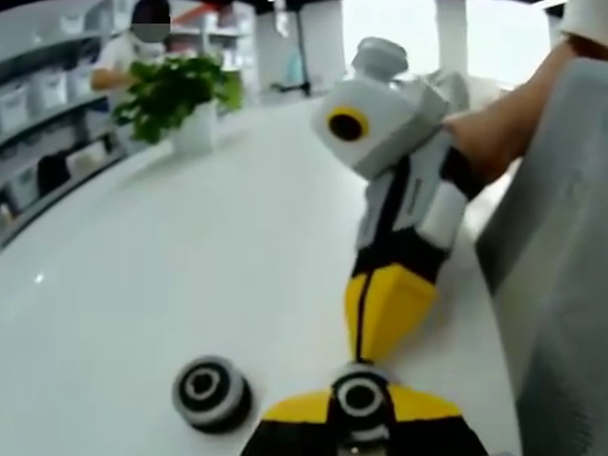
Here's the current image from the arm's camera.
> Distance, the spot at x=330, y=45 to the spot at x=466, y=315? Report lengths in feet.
17.5 ft
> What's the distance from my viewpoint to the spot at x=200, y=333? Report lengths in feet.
0.6 ft
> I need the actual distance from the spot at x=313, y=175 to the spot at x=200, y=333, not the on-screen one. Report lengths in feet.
1.0 ft
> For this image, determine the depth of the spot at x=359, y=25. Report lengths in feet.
13.5 ft
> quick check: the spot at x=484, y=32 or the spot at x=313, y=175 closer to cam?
The spot at x=313, y=175
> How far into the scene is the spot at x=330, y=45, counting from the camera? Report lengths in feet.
14.5 ft
